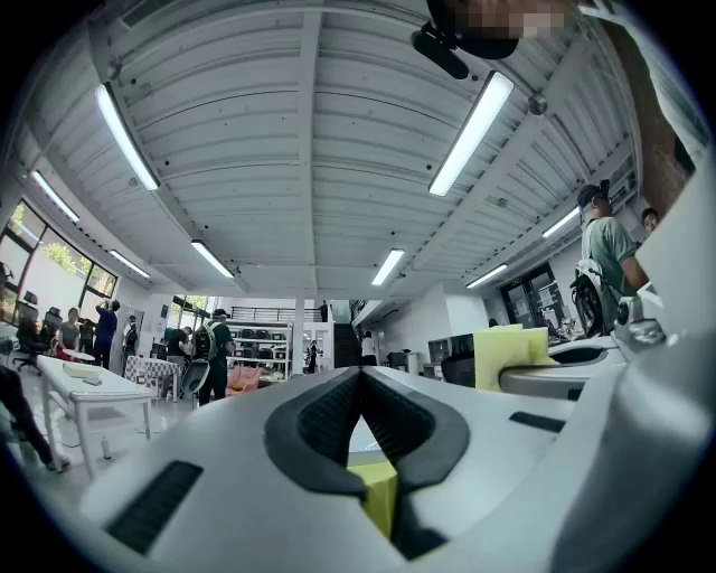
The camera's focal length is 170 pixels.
Assess if the point at (412, 187) is at a larger distance from the camera than the point at (427, 240). Answer: no
How far is the point at (427, 240) away from the point at (327, 290)? Tell me briefly. Answer: Estimated: 2.89 m.
How much distance separates the camera from the point at (318, 207)? Tell me briefly. Answer: That's 2.03 m.
camera to the point at (283, 296) distance pls
Tell me briefly. Answer: Looks like 4.25 m.
